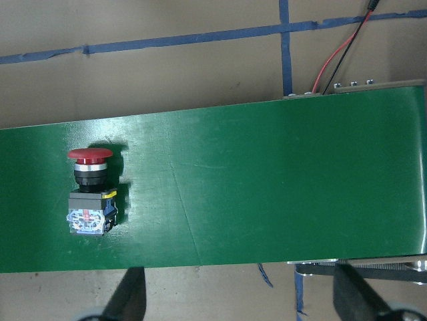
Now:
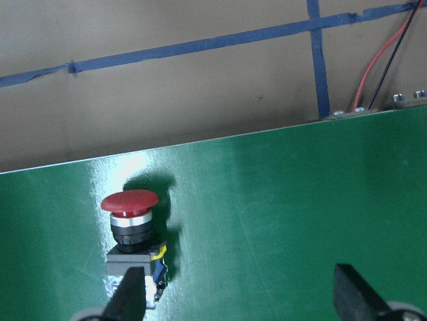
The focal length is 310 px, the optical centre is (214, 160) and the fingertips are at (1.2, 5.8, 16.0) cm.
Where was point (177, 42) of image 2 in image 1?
[174, 35]
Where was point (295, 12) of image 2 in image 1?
[270, 17]
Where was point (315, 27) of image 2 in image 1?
[285, 30]
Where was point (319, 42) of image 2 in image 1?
[287, 42]
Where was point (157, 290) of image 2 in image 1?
[106, 222]
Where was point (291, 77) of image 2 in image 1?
[263, 69]
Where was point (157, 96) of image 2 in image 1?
[153, 77]
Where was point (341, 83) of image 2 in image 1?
[303, 76]
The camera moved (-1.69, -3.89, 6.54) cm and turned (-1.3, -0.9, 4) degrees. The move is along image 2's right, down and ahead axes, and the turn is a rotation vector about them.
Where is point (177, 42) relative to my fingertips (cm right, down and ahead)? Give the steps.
Same point in image 1: (174, 35)
Lens distortion: small
Without the rotation = (174, 35) rotated by (1.3, 0.9, -4) degrees = (170, 30)
Shift in y = 30 − 42 = -12 px
Pixels from centre = 30 − 160 = -130 px
Depth = (focal length × move down − pixels from centre × move ahead) / shift = (310 × (-3.89) − (-130) × 6.54) / (-12) = (-1205.9 − (-850.2)) / (-12) = -355.7 / (-12) = 29.6 cm
Right of the camera = (x − centre x) × depth / focal length = (177 − 214) × 29.6 / 310 = -3.5 cm
Down from the camera = (y − centre y) × depth / focal length = (42 − 160) × 29.6 / 310 = -11.3 cm
Offset = (right, down, depth) − fingertips = (-3.5, -11.3, 29.6) − (1.2, 5.8, 16.0) = (-4.7, -17.1, 13.6) cm
Between the fingers? no
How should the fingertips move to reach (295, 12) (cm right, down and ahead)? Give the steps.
Same point in image 1: (270, 17)
Lens distortion: small
Without the rotation = (270, 17) rotated by (1.3, 0.9, -4) degrees = (265, 4)
Shift in x = 265 − 295 = -30 px
Pixels from centre = 265 − 214 = 51 px
Depth = (focal length × move right − pixels from centre × move ahead) / shift = (310 × (-1.69) − 51 × 6.54) / (-30) = (-523.9 − 333.54) / (-30) = -857.44 / (-30) = 28.6 cm
Right of the camera = (x − centre x) × depth / focal length = (295 − 214) × 28.6 / 310 = 7.5 cm
Down from the camera = (y − centre y) × depth / focal length = (12 − 160) × 28.6 / 310 = -13.7 cm
Offset = (right, down, depth) − fingertips = (7.5, -13.7, 28.6) − (1.2, 5.8, 16.0) = (6.3, -19.5, 12.6) cm
Between the fingers? no
